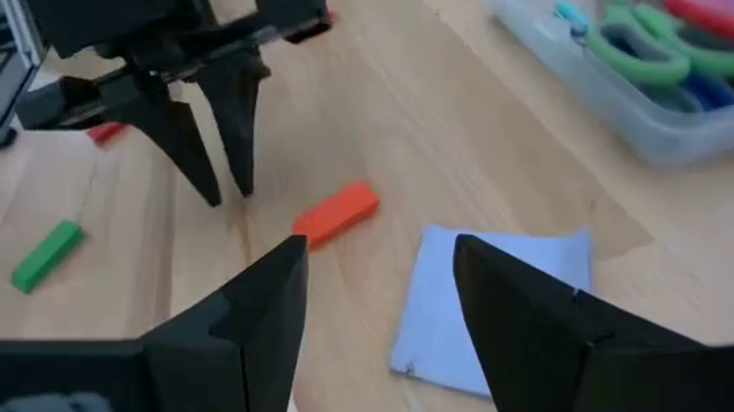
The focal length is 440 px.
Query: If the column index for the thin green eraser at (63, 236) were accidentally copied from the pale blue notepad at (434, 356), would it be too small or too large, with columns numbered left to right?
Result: Too large.
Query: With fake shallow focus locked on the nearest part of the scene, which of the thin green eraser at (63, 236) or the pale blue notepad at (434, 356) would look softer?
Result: The thin green eraser.
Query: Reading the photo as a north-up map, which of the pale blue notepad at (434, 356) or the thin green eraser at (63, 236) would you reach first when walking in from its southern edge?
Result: The pale blue notepad.
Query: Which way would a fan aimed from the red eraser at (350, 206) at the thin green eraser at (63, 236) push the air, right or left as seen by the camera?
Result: Left.
